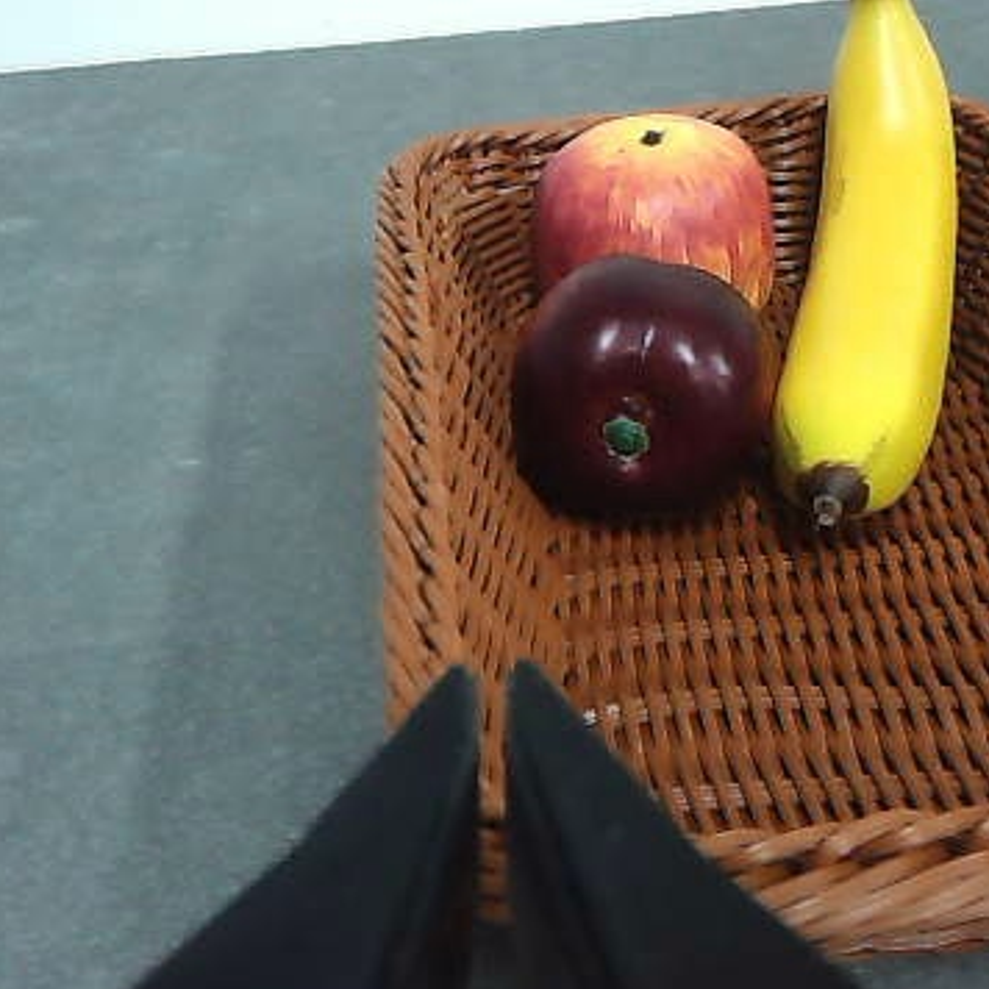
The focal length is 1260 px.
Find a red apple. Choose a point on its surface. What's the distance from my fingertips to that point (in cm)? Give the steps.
Where the fingertips would meet: at (503, 701), depth ≈ 12.3 cm
Red apple: at (654, 187), depth ≈ 33.3 cm
Forward = object depth - fingertip depth = 33.3 - 12.3 = 21.0 cm
Right of the fingertips ≈ 4.2 cm
Down from the fingertips ≈ -8.6 cm
Distance = √(forward² + right² + down²) = √(21.0² + 4.2² + (-8.6)²) = 23.1 cm
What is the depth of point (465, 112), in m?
0.596
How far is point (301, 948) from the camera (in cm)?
7.6
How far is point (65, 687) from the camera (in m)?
0.293
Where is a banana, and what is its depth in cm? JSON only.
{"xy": [857, 398], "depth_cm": 28.7}
